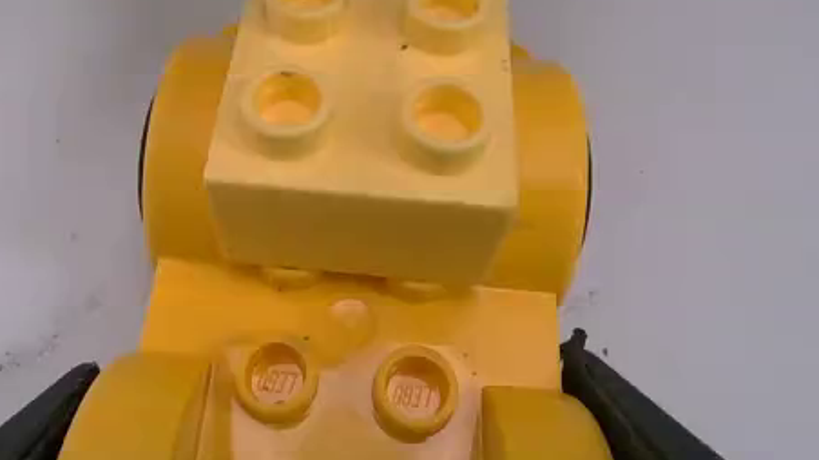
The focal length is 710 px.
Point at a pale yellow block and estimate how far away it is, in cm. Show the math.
Pixel: (365, 145)
Edge pixels: (219, 112), (514, 125)
Span in pixels = √((514 - 219)² + (125 - 112)²) = 295 px
True span ≈ 3.2 cm
Depth = focal length · true span / span in pixels = 710 · 3.2 / 295 = 7.7 cm
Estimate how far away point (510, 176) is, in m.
0.073
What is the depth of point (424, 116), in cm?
7.6
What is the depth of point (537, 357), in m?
0.084
